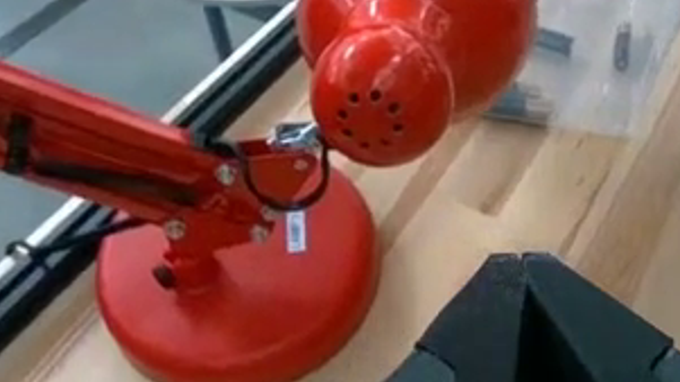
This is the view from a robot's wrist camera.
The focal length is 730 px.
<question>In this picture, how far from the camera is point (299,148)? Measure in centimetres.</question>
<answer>Around 32.1 cm</answer>
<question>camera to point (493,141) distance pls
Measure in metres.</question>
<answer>Around 0.465 m</answer>
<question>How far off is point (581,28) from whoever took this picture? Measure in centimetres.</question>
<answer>Around 39.0 cm</answer>
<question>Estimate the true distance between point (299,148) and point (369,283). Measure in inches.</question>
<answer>Around 4.1 in</answer>
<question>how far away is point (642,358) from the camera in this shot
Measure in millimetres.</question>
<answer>Around 69 mm</answer>
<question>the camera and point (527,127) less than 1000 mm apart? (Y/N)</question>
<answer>Y</answer>
